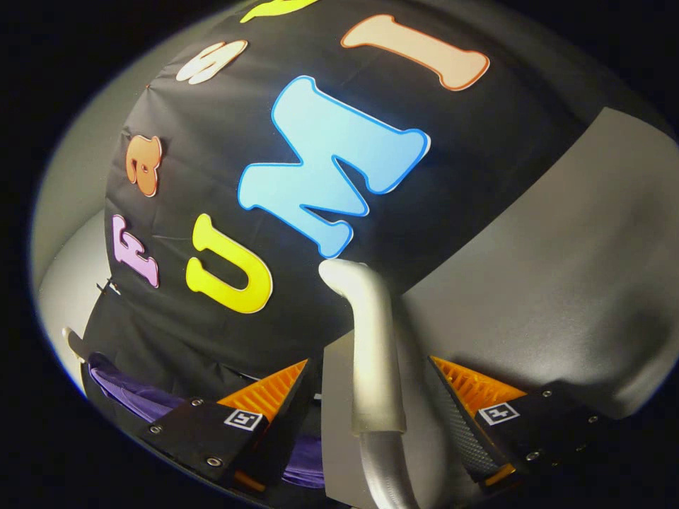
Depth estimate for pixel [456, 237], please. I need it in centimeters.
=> 41.9 centimeters.
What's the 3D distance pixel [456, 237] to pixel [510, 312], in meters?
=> 0.327 meters.
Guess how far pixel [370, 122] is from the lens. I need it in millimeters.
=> 340 millimeters.
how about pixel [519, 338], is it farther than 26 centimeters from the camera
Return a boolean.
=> False
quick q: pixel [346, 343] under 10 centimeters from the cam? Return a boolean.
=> False
